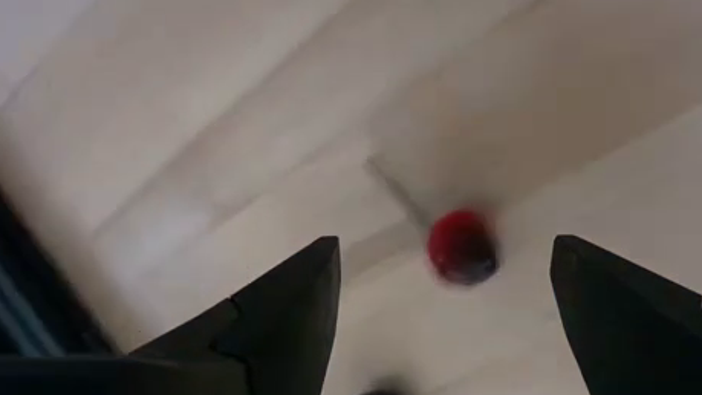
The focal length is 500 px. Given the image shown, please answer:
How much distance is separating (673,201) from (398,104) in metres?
0.084

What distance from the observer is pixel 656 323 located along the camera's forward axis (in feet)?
0.220

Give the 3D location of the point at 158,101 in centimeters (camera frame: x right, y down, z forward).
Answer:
(-6.9, -3.5, 18.2)

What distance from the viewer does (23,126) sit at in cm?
20.8

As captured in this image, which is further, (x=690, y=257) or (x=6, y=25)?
(x=6, y=25)

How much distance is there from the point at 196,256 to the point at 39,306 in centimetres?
7.8

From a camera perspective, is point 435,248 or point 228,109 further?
point 228,109

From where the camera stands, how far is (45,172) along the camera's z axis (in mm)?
211

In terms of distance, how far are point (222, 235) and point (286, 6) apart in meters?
0.086

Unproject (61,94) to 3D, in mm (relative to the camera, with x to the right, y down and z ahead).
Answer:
(-111, -40, 196)

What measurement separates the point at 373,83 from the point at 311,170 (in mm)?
37

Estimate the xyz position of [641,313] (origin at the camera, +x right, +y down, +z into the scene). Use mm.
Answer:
(43, 17, 71)

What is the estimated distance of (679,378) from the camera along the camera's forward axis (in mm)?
63

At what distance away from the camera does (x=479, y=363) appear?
0.554 ft

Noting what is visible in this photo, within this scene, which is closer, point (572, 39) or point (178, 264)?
point (572, 39)

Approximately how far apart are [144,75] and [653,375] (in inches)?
6.94

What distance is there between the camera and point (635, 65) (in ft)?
0.414

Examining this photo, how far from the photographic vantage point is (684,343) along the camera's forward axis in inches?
2.43

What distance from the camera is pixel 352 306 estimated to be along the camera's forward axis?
17.9 centimetres

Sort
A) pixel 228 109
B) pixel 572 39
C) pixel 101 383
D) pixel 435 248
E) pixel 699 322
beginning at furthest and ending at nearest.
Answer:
pixel 228 109, pixel 435 248, pixel 572 39, pixel 699 322, pixel 101 383

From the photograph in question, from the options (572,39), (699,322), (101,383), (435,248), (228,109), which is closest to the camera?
(101,383)

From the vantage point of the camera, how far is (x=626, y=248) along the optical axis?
0.141 m

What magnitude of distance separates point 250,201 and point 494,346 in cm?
9.8
